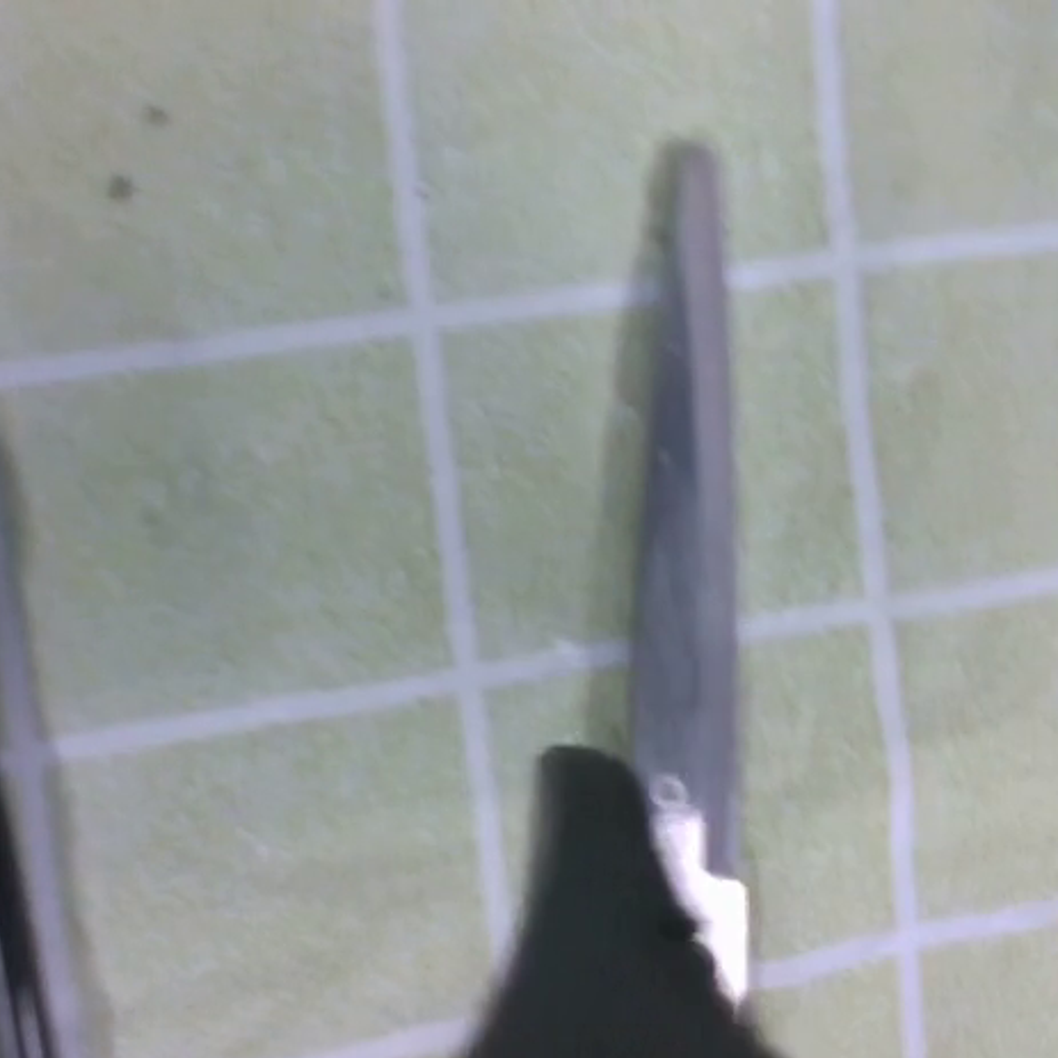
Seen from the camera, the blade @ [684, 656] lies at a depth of 16cm.
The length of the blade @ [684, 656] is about 7cm.
